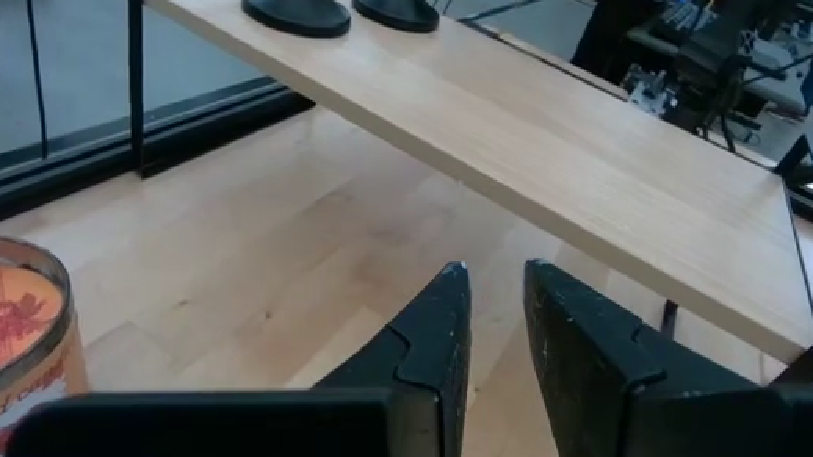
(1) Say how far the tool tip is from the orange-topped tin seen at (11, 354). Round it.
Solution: It's 20 centimeters.
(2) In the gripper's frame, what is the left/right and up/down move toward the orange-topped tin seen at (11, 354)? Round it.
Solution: Move 17 centimeters to the left and 7 centimeters down.
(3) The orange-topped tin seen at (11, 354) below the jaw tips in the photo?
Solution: Yes.
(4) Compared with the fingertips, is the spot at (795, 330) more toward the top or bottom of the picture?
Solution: The spot at (795, 330) is nearer the bottom of the picture than the fingertips.
